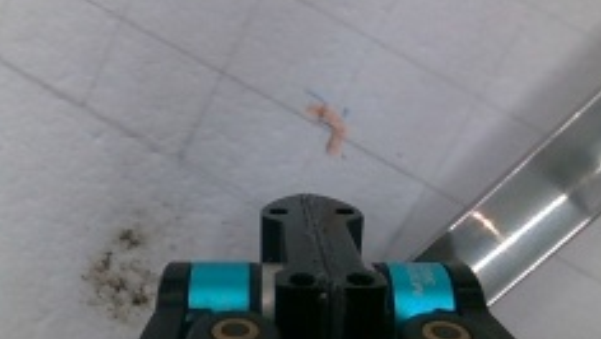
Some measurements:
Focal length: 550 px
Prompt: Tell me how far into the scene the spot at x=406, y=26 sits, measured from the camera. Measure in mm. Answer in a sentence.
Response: Measured from the camera, the spot at x=406, y=26 is 114 mm away.

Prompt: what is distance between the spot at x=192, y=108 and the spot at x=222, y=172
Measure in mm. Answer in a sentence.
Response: The actual distance between the spot at x=192, y=108 and the spot at x=222, y=172 is close to 15 mm.

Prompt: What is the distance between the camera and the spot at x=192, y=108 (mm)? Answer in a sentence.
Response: The distance between the lens and the spot at x=192, y=108 is 116 mm.

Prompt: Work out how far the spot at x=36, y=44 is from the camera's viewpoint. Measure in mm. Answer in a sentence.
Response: From the lens, the spot at x=36, y=44 is about 116 mm away.

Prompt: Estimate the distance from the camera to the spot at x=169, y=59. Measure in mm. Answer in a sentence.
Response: Judging by eye, the spot at x=169, y=59 is 115 mm from the camera.

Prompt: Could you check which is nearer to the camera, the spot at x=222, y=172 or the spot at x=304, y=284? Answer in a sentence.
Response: Between the spot at x=222, y=172 and the spot at x=304, y=284, the one closer to the camera is the spot at x=304, y=284.

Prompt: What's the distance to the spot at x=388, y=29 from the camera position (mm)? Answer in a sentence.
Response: From where the picture was taken, the spot at x=388, y=29 is about 114 mm away.

